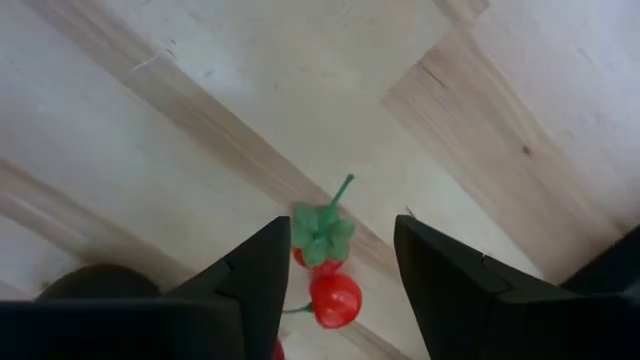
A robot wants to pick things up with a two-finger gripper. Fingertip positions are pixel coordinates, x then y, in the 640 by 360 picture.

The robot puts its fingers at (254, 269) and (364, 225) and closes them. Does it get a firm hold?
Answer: No

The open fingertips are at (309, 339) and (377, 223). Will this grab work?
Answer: Yes

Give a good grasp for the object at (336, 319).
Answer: [[264, 304], [402, 268]]

